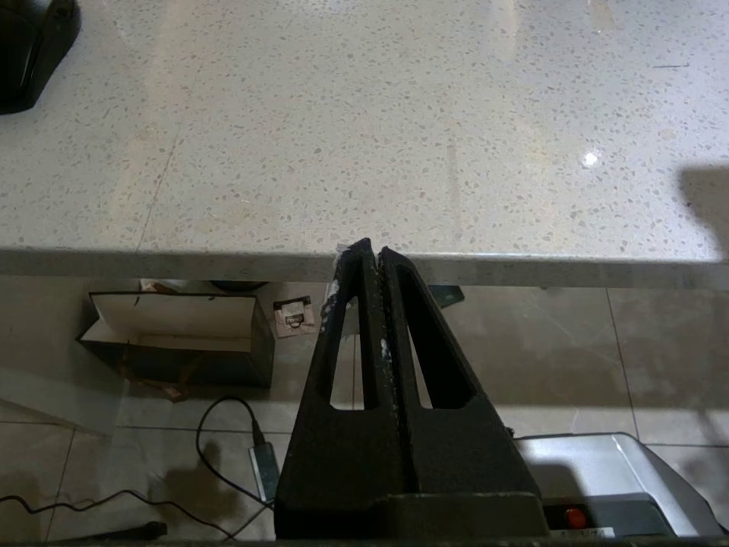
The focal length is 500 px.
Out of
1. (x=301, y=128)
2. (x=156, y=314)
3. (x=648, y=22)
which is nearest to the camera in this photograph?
(x=301, y=128)

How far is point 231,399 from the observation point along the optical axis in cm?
109.6

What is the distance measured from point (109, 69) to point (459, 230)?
287mm

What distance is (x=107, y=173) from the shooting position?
0.32 meters

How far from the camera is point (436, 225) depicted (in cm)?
30.2

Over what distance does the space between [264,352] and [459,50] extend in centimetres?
81.5

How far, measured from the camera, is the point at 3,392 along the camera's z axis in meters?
0.75

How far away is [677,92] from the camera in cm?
35.0

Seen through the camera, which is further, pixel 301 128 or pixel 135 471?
pixel 135 471

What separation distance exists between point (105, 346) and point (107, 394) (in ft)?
0.46

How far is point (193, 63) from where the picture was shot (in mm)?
362

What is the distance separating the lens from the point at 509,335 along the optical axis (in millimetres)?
1118

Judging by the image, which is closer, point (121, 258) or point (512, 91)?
point (121, 258)

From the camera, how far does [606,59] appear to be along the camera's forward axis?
361 millimetres

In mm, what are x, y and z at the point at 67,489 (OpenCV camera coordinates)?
(-638, 466, 1001)

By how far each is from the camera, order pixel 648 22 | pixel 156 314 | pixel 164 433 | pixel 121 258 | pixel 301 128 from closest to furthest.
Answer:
1. pixel 121 258
2. pixel 301 128
3. pixel 648 22
4. pixel 156 314
5. pixel 164 433

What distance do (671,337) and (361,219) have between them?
110.0cm

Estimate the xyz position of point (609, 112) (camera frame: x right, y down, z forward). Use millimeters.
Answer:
(164, -108, 342)

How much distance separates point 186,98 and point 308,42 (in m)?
0.10

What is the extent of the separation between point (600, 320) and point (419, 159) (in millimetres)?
975

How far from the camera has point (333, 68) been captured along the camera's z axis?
0.36 meters

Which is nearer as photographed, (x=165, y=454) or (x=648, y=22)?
(x=648, y=22)

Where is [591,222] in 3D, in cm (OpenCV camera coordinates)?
(13.6, -3.1, 30.5)
